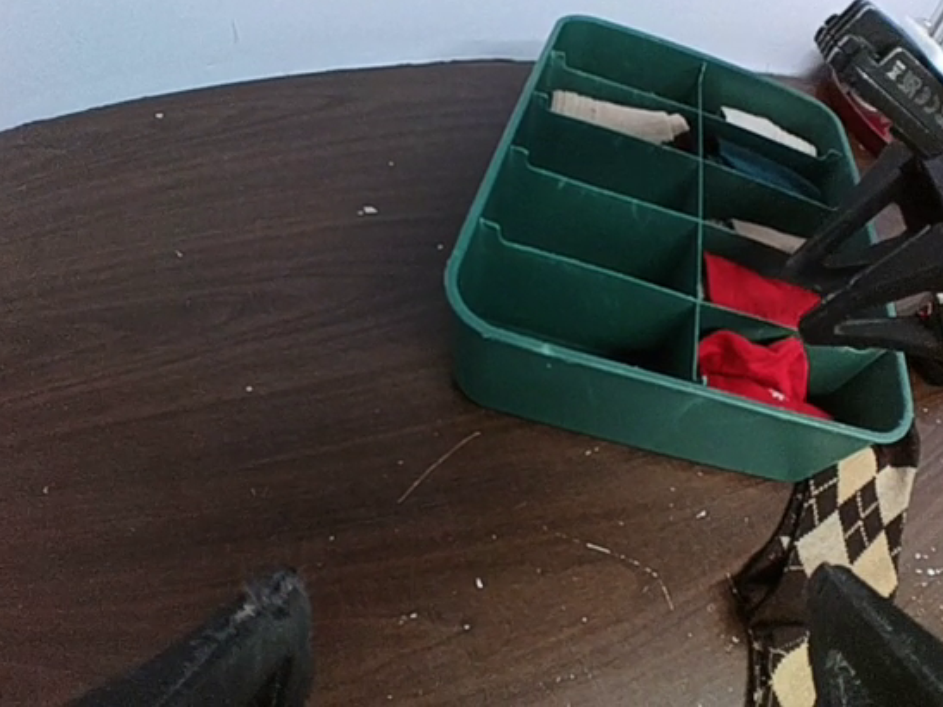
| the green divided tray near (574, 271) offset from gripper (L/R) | Right 0.6 cm |
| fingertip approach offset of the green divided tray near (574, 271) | 20.2 cm |
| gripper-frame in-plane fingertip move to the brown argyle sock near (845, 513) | Right 16.6 cm, down 14.4 cm |
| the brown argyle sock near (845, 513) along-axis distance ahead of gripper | 15.7 cm |
